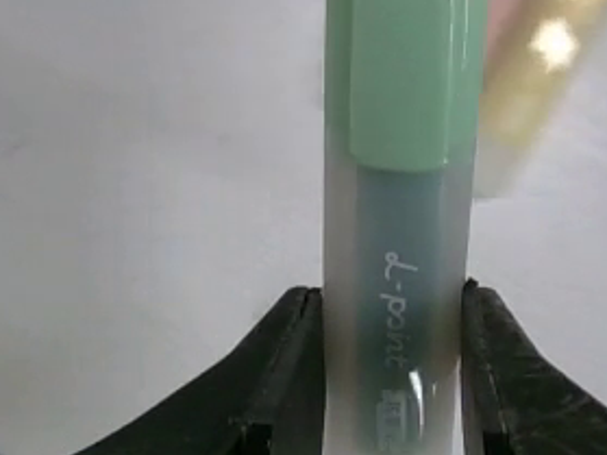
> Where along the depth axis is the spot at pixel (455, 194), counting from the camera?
Its depth is about 12.7 cm.
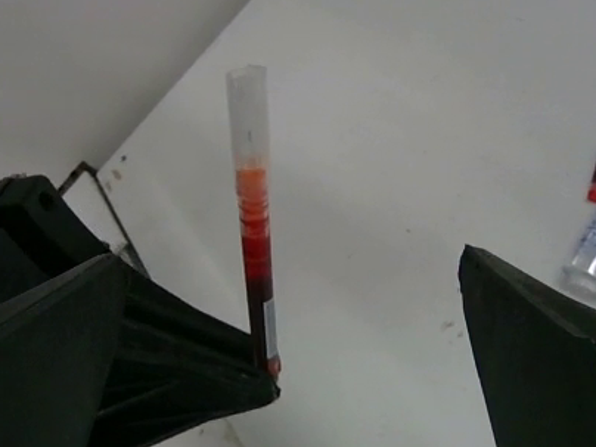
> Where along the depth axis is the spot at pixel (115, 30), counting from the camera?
Its depth is about 75.4 cm.
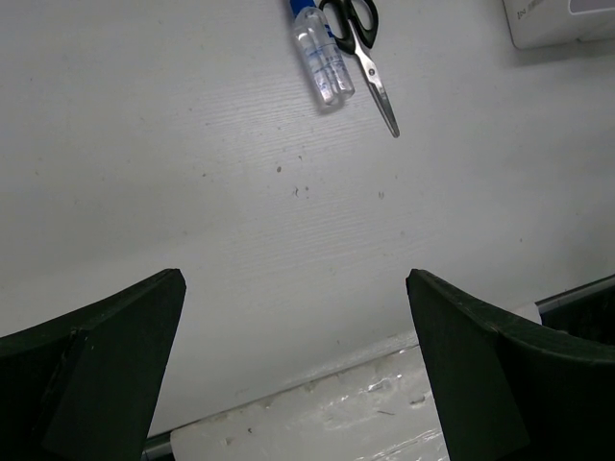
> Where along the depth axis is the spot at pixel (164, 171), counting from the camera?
Its depth is about 33.8 cm.
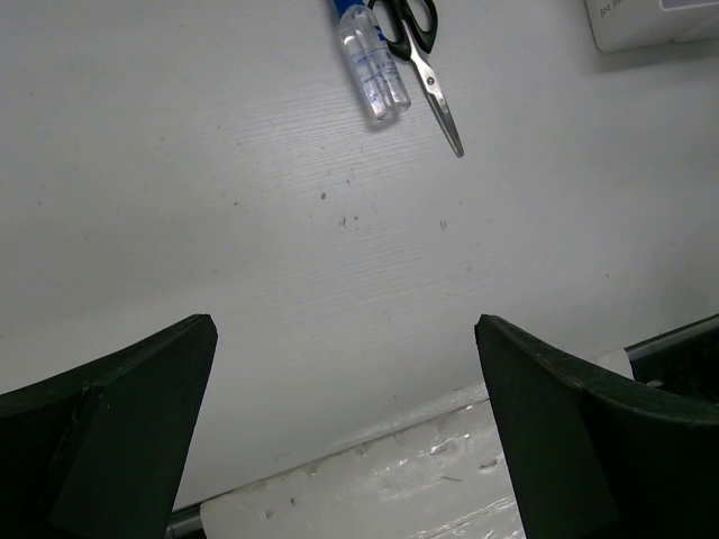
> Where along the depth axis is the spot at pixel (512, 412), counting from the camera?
Its depth is about 11.8 cm.
